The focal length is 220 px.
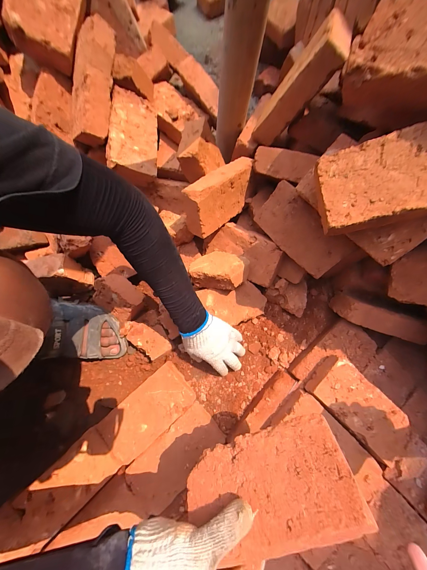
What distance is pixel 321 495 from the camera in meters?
0.231

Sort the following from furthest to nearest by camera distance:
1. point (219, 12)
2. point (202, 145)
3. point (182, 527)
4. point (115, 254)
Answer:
1. point (219, 12)
2. point (115, 254)
3. point (202, 145)
4. point (182, 527)

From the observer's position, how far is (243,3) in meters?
0.316

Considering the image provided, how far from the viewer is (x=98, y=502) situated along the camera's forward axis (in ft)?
1.417

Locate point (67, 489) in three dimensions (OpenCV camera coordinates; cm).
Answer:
(-29.5, 41.5, 44.0)

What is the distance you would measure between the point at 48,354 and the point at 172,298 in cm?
29.6

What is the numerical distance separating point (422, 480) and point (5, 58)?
1.178 m

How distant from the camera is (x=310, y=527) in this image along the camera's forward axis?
218 mm

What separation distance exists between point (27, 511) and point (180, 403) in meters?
0.361

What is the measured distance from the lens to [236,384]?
1.772ft

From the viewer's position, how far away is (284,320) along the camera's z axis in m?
0.576

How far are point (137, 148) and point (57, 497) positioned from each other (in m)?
0.738

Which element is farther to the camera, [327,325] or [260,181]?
[327,325]

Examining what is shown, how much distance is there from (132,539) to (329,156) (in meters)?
0.520

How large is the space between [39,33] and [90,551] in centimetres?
77.7

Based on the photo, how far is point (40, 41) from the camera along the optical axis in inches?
15.74

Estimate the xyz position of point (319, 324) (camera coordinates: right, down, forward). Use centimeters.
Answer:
(28.7, 10.7, 58.5)

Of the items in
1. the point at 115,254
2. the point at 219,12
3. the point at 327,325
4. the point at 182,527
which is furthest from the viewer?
the point at 219,12

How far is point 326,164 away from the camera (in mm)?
299

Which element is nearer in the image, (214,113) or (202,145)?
(202,145)

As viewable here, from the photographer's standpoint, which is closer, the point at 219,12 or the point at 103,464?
the point at 103,464

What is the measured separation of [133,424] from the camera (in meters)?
0.468

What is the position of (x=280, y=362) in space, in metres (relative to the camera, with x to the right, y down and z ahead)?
(0.168, 0.195, 0.543)
